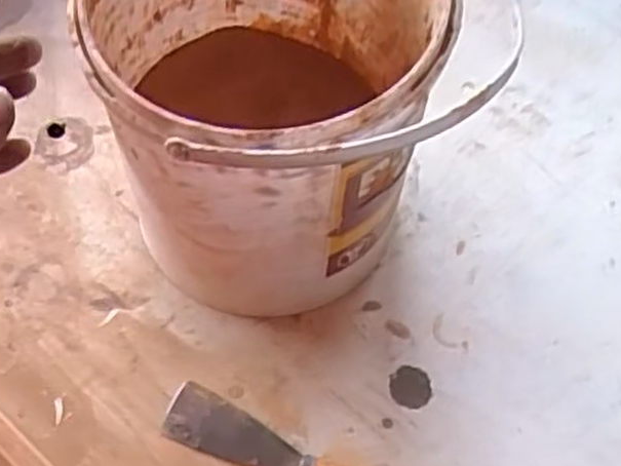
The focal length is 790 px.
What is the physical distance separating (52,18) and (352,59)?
0.268m

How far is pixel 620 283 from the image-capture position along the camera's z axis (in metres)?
0.529

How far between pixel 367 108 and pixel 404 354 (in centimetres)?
20.1

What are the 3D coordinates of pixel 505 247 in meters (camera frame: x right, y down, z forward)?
(0.128, 0.011, 0.536)

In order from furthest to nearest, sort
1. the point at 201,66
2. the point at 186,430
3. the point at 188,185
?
the point at 201,66, the point at 186,430, the point at 188,185

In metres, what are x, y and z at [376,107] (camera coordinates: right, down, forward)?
(0.027, -0.053, 0.349)

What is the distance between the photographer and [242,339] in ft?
1.639

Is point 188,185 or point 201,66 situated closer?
point 188,185

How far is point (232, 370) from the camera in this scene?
488 millimetres

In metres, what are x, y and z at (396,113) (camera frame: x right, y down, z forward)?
(0.036, -0.051, 0.352)

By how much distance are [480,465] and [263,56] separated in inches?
11.30

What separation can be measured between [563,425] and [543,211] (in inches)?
5.81

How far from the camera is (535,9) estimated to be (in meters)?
0.637

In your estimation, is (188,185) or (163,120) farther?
(188,185)

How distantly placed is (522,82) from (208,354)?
0.309 metres

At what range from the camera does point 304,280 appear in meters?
0.469

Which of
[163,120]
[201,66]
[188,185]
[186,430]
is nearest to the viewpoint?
[163,120]

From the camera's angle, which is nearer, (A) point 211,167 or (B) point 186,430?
(A) point 211,167

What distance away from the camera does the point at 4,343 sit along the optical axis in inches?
19.37

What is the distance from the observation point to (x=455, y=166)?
1.880 ft

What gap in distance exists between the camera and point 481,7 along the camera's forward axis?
0.655 metres

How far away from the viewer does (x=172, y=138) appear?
1.115ft

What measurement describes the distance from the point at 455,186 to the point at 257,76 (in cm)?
15.7
